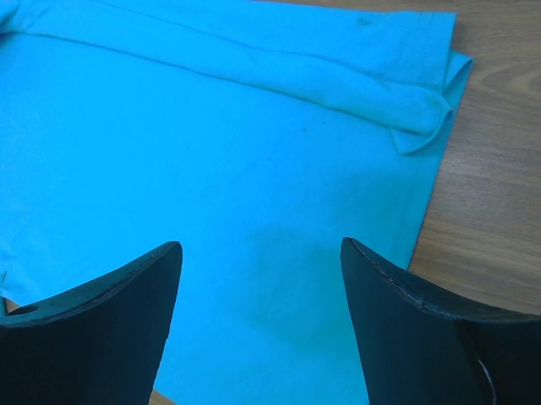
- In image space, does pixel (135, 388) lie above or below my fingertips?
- below
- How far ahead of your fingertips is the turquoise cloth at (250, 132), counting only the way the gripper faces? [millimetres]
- 125 mm
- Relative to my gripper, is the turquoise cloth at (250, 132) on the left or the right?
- left
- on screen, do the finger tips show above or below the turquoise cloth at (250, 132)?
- below
